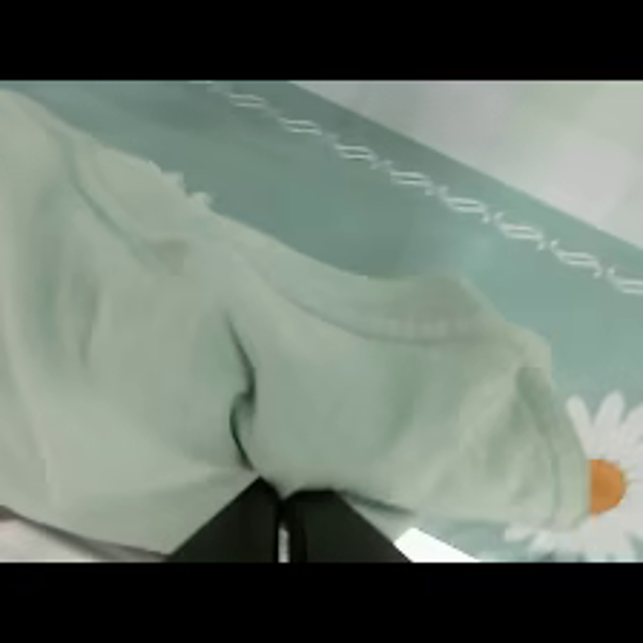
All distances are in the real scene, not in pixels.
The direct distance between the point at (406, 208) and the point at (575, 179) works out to 9.6 cm.
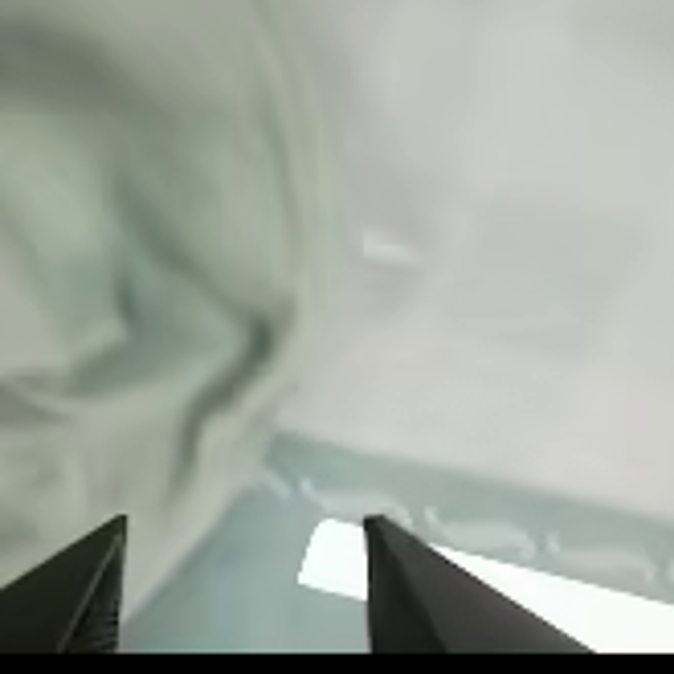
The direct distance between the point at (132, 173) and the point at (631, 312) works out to 13.5 cm.
